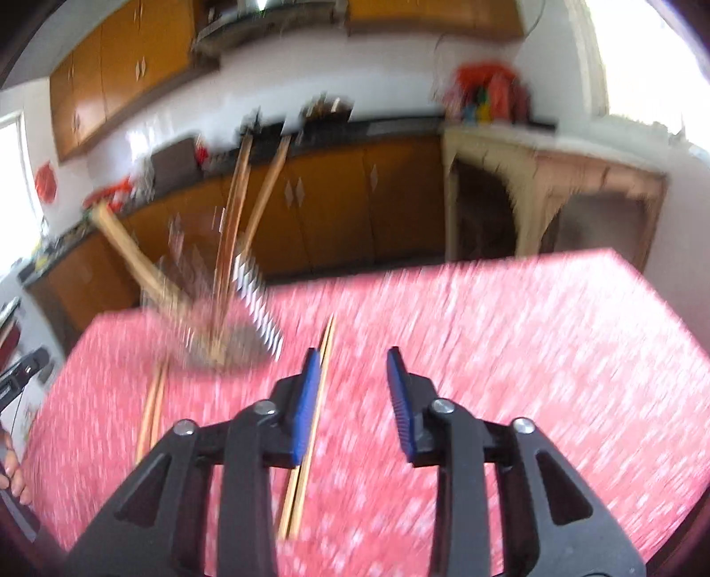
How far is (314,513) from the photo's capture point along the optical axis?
162 millimetres

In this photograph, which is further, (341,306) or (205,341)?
(341,306)

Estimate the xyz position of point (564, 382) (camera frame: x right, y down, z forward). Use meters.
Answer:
(0.224, 0.099, 0.214)

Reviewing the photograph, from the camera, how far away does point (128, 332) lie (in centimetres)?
38.9

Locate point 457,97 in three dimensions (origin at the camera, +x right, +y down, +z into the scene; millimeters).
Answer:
(679, -1256, 1367)

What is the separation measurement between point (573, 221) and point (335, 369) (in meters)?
1.639

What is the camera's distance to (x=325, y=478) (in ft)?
0.619

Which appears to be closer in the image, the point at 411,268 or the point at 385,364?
the point at 385,364

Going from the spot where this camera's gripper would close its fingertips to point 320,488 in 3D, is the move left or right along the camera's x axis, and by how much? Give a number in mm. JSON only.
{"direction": "left", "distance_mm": 29}

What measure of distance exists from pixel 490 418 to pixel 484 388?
0.035 meters

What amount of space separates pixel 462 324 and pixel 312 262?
130.6 centimetres

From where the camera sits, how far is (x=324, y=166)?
4.028 ft

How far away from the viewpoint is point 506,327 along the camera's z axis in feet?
0.972

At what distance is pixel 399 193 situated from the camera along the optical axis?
1.326 metres

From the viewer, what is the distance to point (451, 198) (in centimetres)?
124.6

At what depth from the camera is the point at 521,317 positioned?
30.4 centimetres

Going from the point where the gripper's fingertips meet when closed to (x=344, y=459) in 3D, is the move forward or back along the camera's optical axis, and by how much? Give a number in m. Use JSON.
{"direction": "forward", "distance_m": 0.073}

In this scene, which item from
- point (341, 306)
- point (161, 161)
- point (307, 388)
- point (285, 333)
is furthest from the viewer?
point (161, 161)

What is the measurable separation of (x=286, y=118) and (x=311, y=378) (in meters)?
1.885

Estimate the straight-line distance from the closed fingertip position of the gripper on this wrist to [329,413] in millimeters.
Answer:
143

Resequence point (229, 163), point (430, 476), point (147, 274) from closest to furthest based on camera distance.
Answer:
point (430, 476), point (147, 274), point (229, 163)

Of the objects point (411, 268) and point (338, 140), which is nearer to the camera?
point (338, 140)

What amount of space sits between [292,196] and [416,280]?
1095mm

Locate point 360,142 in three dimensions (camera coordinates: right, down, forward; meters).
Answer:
(0.033, -0.700, 1.167)

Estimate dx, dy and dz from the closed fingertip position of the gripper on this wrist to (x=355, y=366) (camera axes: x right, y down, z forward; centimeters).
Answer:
(0.0, 4.6, 15.8)

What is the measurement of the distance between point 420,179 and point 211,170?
44.97 inches

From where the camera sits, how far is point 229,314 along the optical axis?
0.902ft
